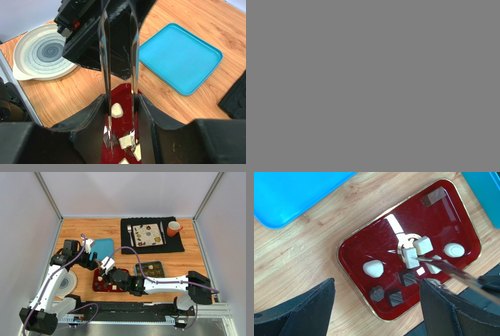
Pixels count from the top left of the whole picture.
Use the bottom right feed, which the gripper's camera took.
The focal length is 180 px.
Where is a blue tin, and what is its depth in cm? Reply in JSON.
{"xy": [485, 197], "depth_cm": 32.5}
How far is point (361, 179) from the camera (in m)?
0.29
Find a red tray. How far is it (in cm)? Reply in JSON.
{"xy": [364, 242], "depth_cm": 30.5}
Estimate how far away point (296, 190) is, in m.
0.27
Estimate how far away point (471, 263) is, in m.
0.34
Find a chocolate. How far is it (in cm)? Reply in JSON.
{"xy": [373, 268], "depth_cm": 29.7}
